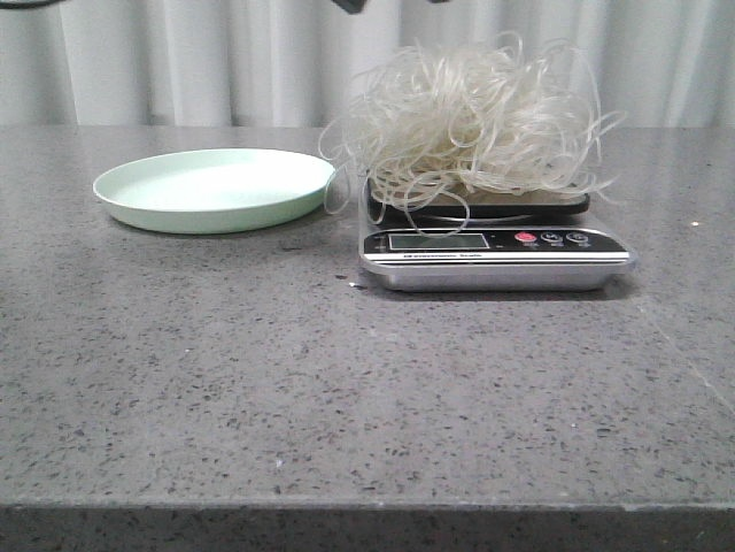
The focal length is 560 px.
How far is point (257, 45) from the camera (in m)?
0.79
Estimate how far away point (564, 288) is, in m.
0.30
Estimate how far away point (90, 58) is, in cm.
73.2
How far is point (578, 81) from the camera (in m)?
0.74
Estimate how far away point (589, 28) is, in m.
0.71
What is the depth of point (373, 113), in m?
0.76
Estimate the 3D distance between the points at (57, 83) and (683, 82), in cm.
87.0
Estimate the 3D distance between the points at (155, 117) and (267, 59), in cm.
18.7
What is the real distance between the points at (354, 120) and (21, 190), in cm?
48.4
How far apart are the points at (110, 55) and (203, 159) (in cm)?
33.5
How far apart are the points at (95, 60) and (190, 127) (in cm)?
14.0
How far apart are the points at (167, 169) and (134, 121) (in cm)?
32.8
